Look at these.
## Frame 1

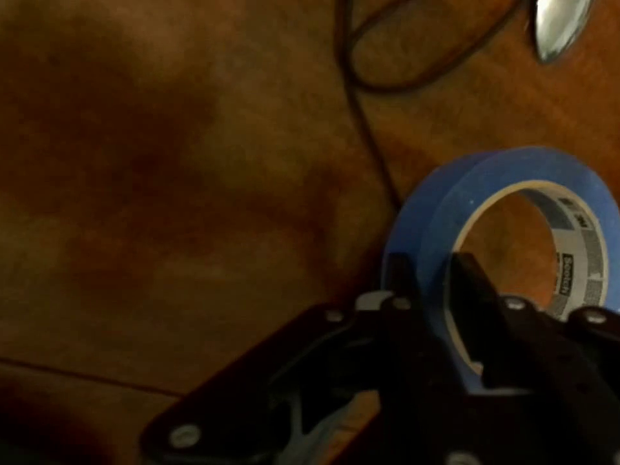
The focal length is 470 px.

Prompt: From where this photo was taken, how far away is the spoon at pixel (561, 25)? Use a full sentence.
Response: Looking through the camera, the spoon at pixel (561, 25) is about 0.245 metres away.

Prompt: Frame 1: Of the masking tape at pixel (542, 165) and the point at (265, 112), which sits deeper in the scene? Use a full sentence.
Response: Given the masking tape at pixel (542, 165) and the point at (265, 112), the farther one from the lens is the point at (265, 112).

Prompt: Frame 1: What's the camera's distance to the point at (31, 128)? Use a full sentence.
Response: Looking through the camera, the point at (31, 128) is about 0.173 metres away.

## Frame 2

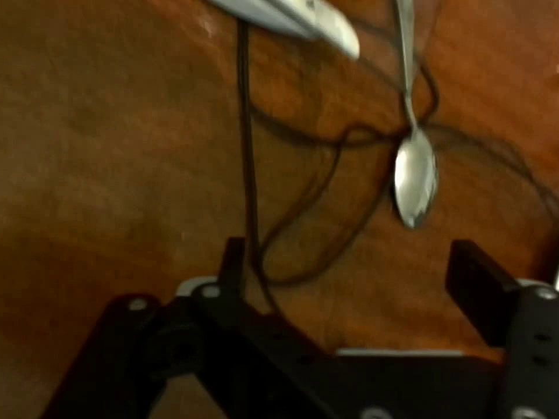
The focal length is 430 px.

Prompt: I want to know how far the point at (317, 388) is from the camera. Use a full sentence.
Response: Relative to the camera, the point at (317, 388) sits at a depth of 0.075 metres.

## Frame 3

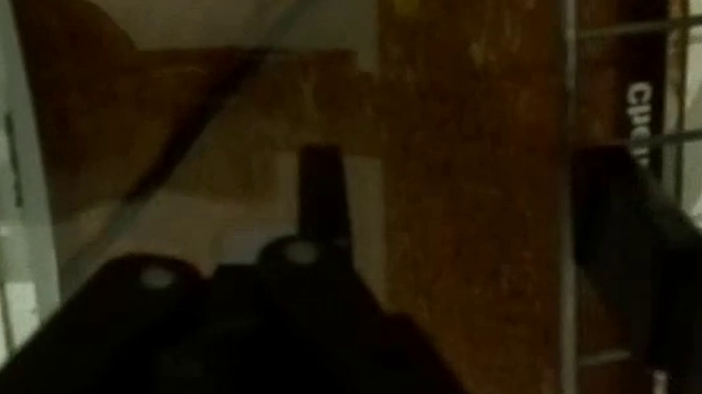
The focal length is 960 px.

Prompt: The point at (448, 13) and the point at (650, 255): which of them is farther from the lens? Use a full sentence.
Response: Of the point at (448, 13) and the point at (650, 255), the one farther from the camera is the point at (448, 13).

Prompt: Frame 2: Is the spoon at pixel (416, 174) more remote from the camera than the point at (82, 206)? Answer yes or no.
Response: Yes.

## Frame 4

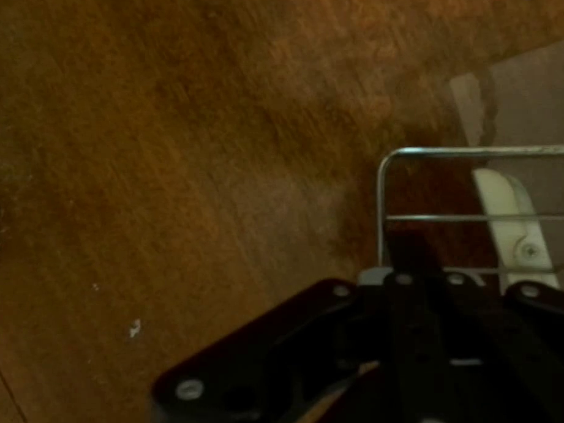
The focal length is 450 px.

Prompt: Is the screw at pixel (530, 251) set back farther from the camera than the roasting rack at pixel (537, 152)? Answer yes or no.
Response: No.

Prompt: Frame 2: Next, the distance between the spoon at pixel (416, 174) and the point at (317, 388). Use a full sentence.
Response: The spoon at pixel (416, 174) and the point at (317, 388) sit about 0.251 metres from each other.

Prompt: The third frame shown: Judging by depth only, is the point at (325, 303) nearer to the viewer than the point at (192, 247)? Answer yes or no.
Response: Yes.

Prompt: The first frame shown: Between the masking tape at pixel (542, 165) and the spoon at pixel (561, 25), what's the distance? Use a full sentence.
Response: The spoon at pixel (561, 25) lies at a distance from the masking tape at pixel (542, 165) of about 0.123 metres.

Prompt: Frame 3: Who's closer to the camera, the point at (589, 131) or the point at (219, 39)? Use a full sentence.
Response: Between the point at (589, 131) and the point at (219, 39), the lens is nearest to the point at (219, 39).

